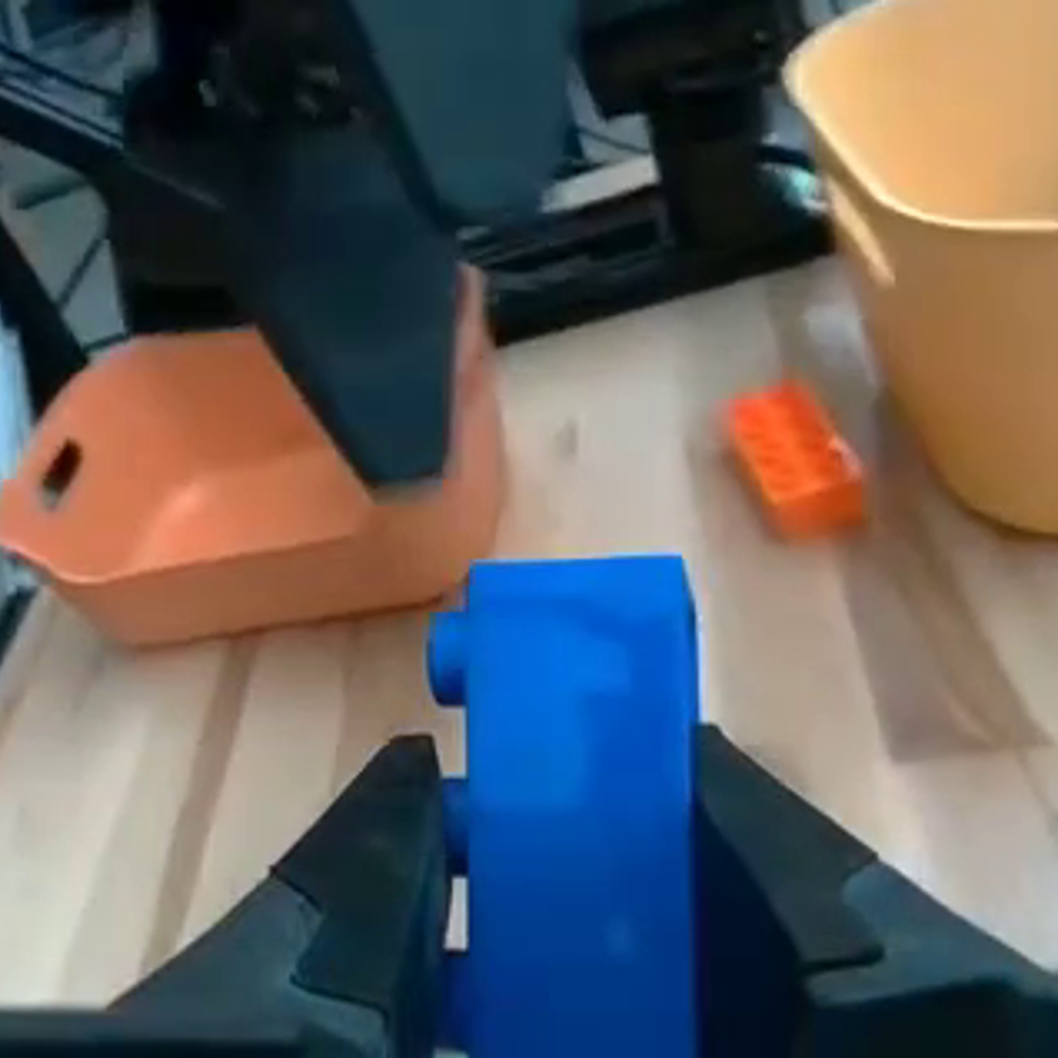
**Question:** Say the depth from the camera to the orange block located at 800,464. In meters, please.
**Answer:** About 0.38 m.

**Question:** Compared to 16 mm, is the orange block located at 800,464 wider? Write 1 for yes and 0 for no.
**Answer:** 1

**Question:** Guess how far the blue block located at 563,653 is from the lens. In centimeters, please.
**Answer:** About 9 cm.

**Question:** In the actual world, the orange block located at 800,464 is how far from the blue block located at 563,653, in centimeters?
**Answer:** About 31 cm.

